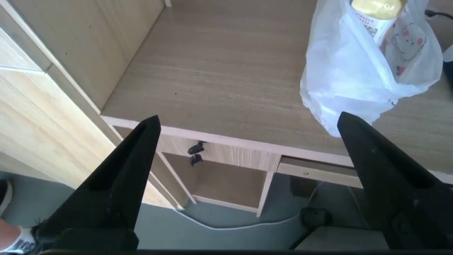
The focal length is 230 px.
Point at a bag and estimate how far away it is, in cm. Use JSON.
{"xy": [356, 81], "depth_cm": 27.5}
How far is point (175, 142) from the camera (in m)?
0.457
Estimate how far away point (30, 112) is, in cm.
41.1
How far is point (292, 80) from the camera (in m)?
0.424
